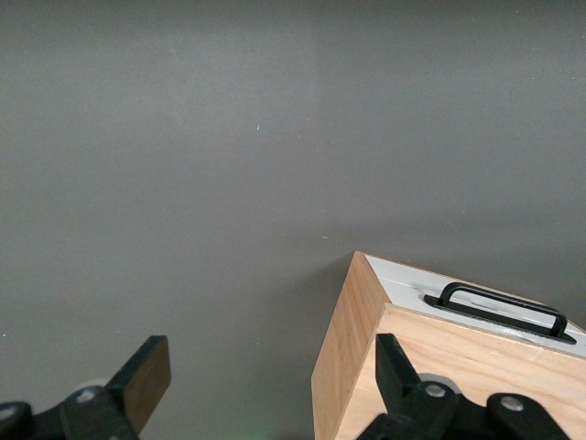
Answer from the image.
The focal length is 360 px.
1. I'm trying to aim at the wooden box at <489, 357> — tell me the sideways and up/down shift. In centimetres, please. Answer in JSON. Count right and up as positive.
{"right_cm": 23.1, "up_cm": -11.1}
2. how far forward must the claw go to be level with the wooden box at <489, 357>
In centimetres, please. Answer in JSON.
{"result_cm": 22.9}
